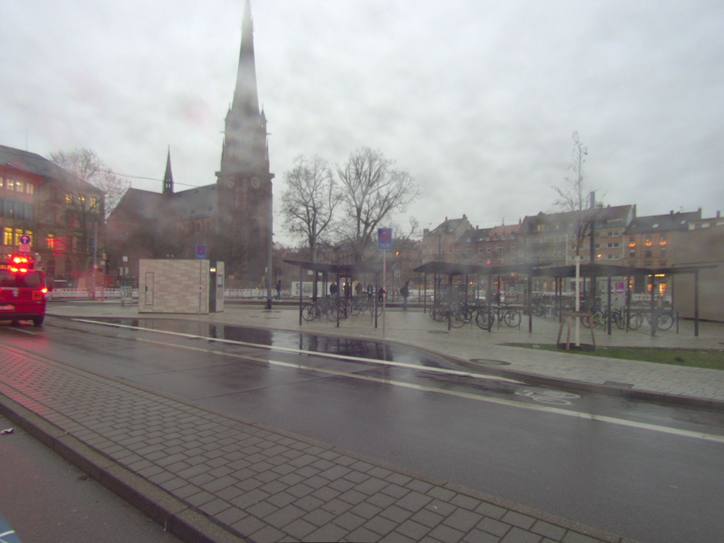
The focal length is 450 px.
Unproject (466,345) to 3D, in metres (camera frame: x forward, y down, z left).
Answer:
(12.76, 1.99, -2.86)

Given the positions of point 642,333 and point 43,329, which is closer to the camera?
point 43,329

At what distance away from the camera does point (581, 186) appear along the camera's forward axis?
515 inches

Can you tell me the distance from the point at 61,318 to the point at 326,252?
5441cm

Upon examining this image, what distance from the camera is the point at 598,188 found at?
12680mm

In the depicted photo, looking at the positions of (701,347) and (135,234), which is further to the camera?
(135,234)

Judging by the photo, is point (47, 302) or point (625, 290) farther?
point (625, 290)

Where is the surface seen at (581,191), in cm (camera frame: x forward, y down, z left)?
(1311, -217, -607)

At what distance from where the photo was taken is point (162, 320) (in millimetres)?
19400

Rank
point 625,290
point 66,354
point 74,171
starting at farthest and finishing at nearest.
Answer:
point 74,171, point 625,290, point 66,354

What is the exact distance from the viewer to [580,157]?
13.1m

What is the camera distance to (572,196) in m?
12.6

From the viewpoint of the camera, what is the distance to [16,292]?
14.4 metres

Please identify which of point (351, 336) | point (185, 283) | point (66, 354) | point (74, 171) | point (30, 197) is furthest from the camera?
point (30, 197)

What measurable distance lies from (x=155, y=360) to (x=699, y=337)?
2308cm

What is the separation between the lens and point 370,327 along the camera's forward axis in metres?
17.8

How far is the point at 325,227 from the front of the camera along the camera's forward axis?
66.6 m

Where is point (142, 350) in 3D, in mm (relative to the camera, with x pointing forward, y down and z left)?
(22473, 3987, 11345)

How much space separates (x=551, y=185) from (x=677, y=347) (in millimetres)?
6467

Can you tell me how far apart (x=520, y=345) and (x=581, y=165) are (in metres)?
5.28

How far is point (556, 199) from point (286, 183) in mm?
54839

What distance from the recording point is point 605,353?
11.7m

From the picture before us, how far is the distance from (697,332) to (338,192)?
184 feet
